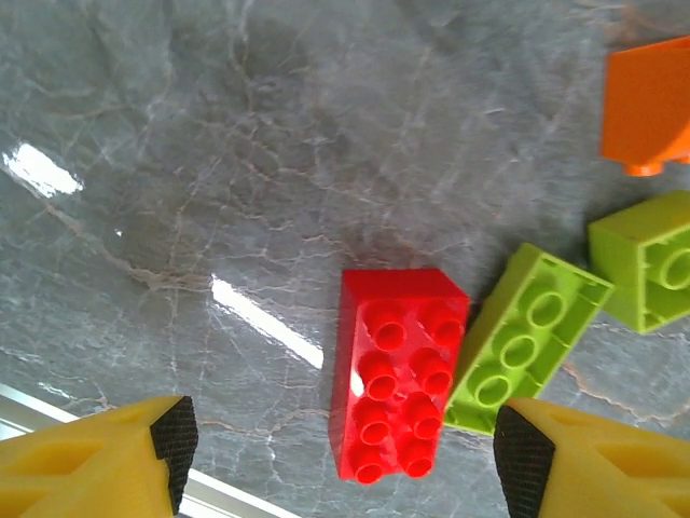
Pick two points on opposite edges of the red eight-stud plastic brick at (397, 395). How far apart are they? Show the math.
Physical size ~ 6.6 cm
Edge pixels: (391, 474), (407, 270)
Apparent size = sqrt((407 - 391)**2 + (474 - 270)**2) = 205 px
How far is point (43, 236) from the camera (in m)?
0.104
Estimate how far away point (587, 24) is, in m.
0.111
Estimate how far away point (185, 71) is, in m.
0.097
